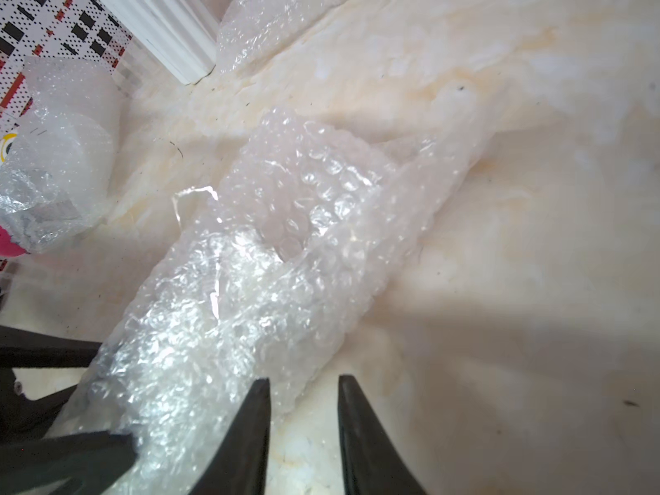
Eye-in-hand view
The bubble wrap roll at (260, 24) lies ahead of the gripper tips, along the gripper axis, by 23.6 centimeters.
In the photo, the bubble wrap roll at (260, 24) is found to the left of the gripper.
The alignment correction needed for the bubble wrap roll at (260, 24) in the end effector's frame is 3.8 centimeters left and 14.0 centimeters up.
